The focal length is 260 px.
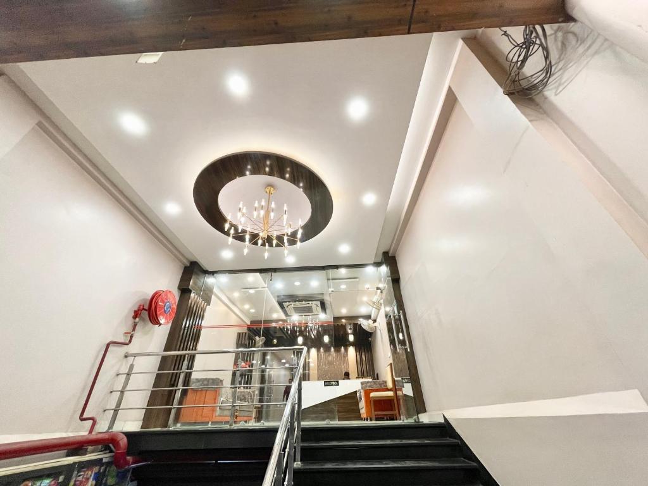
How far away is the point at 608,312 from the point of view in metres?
1.04

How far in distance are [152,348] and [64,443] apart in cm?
207

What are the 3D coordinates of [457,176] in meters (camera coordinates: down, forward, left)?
(-0.67, 2.57, -1.34)

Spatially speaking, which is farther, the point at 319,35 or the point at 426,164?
the point at 426,164

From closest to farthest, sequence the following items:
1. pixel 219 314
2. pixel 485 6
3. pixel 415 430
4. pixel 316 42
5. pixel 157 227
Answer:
pixel 485 6 → pixel 316 42 → pixel 415 430 → pixel 157 227 → pixel 219 314

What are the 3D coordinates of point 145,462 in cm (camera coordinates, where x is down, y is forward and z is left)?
(236, 276, 193)

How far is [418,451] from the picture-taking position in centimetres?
257

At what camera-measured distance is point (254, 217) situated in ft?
12.4

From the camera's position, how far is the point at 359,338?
25.8 feet

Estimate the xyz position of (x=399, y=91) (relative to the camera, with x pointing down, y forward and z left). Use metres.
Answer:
(-1.38, 2.33, -0.69)

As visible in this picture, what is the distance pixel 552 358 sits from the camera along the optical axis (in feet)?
4.95

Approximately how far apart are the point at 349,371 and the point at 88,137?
684 centimetres

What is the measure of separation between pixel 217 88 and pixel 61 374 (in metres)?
3.20

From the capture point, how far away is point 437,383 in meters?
3.23

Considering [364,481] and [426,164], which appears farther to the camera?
[426,164]

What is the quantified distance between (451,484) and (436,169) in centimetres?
306

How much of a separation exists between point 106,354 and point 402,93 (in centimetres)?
434

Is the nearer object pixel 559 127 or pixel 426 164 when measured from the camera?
pixel 559 127

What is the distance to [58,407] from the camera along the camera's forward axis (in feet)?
8.30

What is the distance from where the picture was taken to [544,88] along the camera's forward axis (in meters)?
1.48

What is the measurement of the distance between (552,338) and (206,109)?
3.20 m

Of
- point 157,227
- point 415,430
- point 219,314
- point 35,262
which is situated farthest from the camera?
point 219,314

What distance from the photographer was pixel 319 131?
265 centimetres
